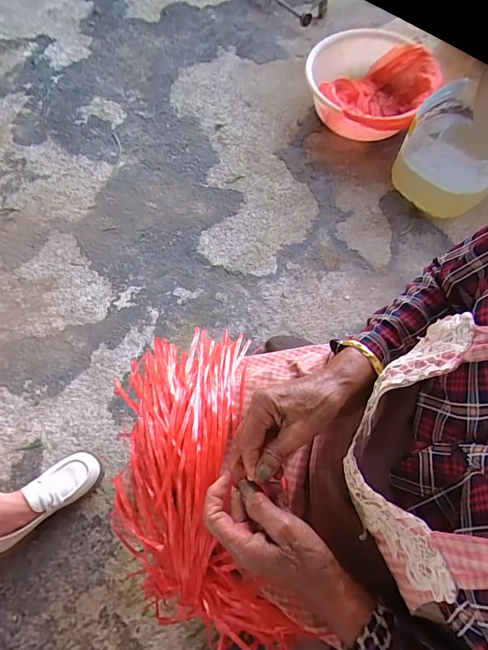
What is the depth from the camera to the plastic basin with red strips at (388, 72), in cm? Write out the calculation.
Edges: (307, 83), (442, 83)
Real size across the line of sight ≈ 38.6 cm
Size in pixels = 442 - 307 = 135 px
Focal length ≈ 400 px
Distance from the camera = focal length × real size / size in pixels = 400 × 38.6 / 135 = 114.4 cm
